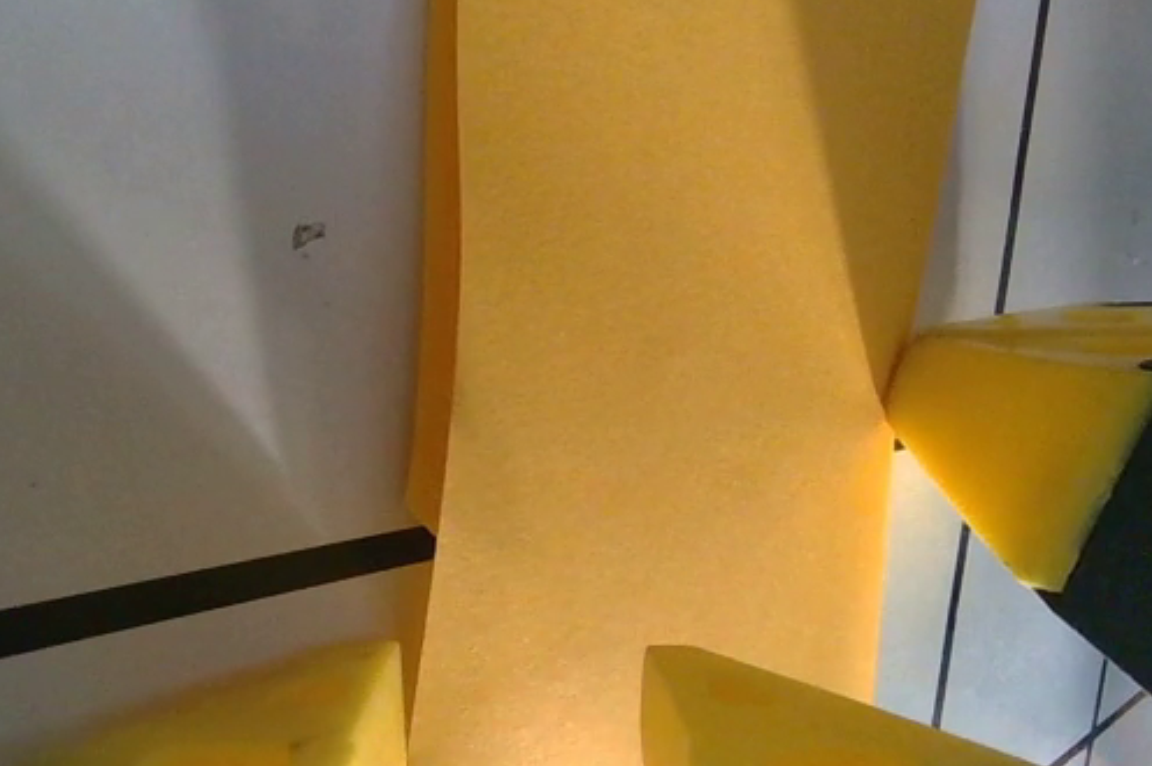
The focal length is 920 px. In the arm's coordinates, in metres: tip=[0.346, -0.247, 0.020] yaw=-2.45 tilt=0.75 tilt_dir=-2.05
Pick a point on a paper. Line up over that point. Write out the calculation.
Paper: pixel (674, 256)
Going straight down, the gripper lands at: (466, 654)
Gap right in the picture ≈ 0.031 m
Gap up in the picture ≈ 0.042 m
Picture right, in the arm's axes = (cos(yaw), sin(yaw)) = (cos(-2.45), sin(-2.45)) = (-0.770, -0.638)
Picture up, in the arm's axes = (-sin(yaw), cos(yaw)) = (0.638, -0.770)
Move = gap right × picture right + gap up × picture up = 0.031 × (-0.770, -0.638) + 0.042 × (0.638, -0.770) = (0.003, -0.052) m
New position = tip + move = (0.346, -0.247) + (0.003, -0.052) = (0.349, -0.299) m
Distance to move = √(0.003² + (-0.052)²) = 0.052 m
Lined up already (within 0.02 m)? 0.052 ≥ 0.02, so no
